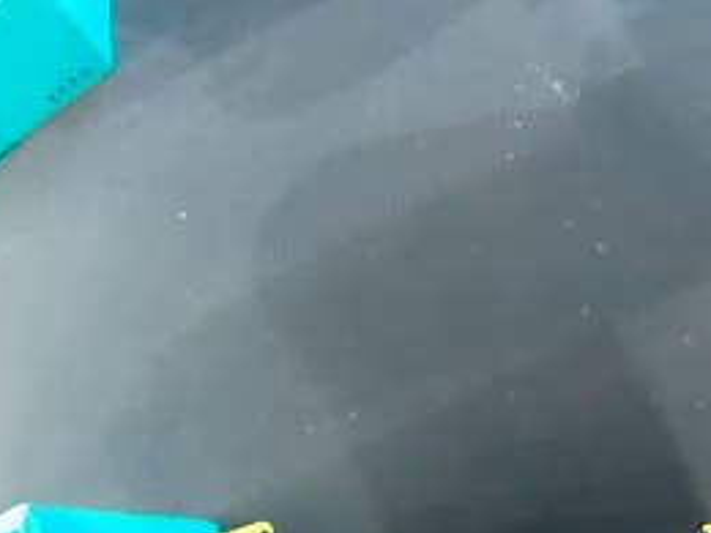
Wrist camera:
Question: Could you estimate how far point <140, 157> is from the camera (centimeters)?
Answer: 43.1 cm.

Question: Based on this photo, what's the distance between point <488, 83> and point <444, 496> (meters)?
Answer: 0.261 m.

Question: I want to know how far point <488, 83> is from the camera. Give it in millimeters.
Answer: 367 mm.

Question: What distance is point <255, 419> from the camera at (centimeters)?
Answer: 31.5 cm.

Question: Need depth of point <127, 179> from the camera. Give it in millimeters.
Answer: 426 mm.

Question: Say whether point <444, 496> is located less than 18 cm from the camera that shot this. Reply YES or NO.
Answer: NO.

